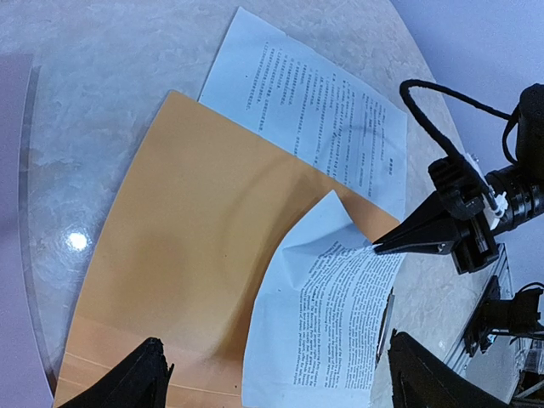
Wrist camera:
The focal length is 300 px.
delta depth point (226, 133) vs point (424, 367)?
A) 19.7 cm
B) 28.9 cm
A) 19.7 cm
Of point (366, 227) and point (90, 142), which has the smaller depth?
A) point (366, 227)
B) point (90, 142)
B) point (90, 142)
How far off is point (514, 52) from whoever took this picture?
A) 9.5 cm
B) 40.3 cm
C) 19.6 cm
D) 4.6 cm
B) 40.3 cm
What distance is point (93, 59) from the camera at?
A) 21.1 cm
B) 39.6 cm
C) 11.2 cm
A) 21.1 cm
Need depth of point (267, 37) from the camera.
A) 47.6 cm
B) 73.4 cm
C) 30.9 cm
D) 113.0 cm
C) 30.9 cm
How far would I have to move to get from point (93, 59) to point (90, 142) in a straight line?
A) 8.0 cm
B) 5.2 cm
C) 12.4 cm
A) 8.0 cm
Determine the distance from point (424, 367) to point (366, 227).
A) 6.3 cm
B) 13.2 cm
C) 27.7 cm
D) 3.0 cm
C) 27.7 cm
